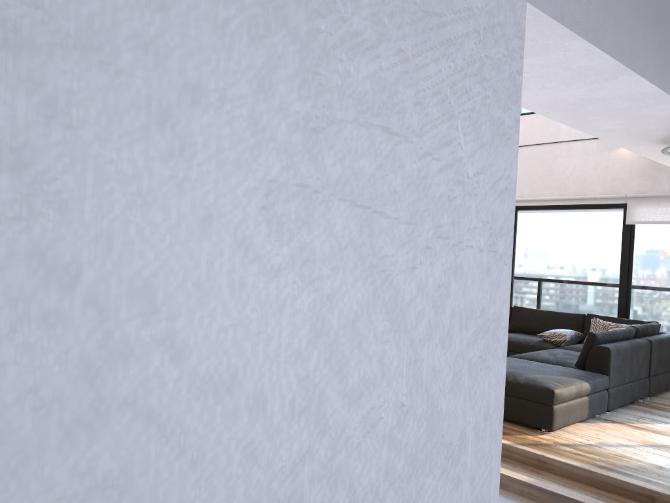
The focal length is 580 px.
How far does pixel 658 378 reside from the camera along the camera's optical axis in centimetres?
582

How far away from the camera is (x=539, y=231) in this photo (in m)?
7.93

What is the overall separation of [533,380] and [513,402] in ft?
0.75

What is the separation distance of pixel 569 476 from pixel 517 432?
0.64m

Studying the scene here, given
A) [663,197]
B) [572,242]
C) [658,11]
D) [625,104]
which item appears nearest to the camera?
[658,11]

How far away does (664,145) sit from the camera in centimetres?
362

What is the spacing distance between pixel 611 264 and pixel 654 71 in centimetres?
531

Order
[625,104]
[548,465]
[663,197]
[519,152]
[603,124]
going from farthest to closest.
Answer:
[519,152] > [663,197] > [548,465] > [603,124] > [625,104]

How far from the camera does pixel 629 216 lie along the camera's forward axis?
6987mm

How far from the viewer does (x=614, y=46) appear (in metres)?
2.14

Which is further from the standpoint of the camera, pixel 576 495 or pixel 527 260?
pixel 527 260

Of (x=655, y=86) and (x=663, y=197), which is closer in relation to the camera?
(x=655, y=86)

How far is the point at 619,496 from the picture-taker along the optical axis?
350 cm

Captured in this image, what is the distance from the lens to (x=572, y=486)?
3614 millimetres

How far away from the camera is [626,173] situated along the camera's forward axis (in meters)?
7.04

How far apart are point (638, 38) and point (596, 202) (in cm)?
541

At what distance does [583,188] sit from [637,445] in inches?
160

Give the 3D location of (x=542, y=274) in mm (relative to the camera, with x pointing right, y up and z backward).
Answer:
(2815, -185, -7886)

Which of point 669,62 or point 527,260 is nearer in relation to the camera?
point 669,62

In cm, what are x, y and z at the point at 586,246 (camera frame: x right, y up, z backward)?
(323, 18, -745)

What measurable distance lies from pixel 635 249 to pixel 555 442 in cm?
380

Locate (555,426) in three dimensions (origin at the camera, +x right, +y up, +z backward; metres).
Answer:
(1.65, -1.24, -4.33)

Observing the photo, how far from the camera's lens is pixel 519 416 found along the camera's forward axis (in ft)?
14.8
